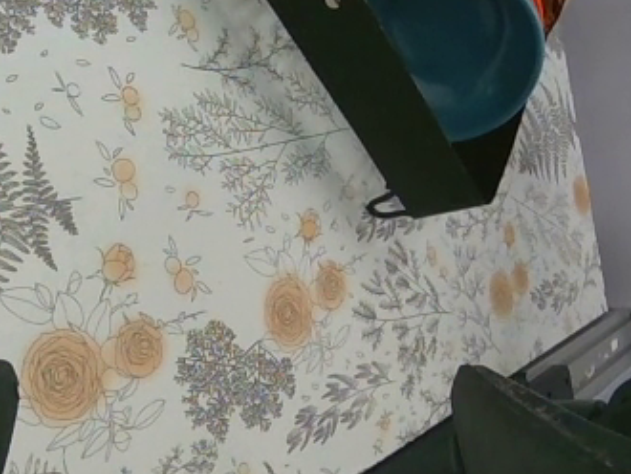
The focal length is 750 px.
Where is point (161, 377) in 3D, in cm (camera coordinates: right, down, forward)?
(-7.2, 6.6, 34.2)

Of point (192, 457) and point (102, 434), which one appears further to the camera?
point (192, 457)

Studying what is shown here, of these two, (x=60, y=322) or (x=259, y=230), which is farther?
(x=259, y=230)

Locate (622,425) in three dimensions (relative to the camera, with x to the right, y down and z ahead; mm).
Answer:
(212, 132, 535)

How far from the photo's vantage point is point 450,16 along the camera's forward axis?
0.450 metres

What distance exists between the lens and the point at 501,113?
1.502 feet

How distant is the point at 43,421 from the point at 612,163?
683 mm

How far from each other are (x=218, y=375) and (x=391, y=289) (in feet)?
0.536

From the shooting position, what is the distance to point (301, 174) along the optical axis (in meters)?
0.441

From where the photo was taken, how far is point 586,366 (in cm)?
73.2

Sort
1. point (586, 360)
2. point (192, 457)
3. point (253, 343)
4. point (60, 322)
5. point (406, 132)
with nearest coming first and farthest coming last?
point (60, 322) < point (192, 457) < point (253, 343) < point (406, 132) < point (586, 360)

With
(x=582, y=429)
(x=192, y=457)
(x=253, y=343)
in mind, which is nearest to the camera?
(x=582, y=429)

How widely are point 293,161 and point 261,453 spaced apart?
0.543 feet

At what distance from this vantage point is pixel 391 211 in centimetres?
49.2

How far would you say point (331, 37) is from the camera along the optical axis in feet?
1.312

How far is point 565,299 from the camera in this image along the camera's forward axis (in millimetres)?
720

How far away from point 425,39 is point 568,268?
0.359 meters

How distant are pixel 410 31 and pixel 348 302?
164mm

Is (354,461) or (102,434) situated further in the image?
(354,461)

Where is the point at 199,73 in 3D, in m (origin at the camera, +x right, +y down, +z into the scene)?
(-0.060, -0.084, 0.388)

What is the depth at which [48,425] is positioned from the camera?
0.293 metres

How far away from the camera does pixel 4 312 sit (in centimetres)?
28.6

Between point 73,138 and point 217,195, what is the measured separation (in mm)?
87
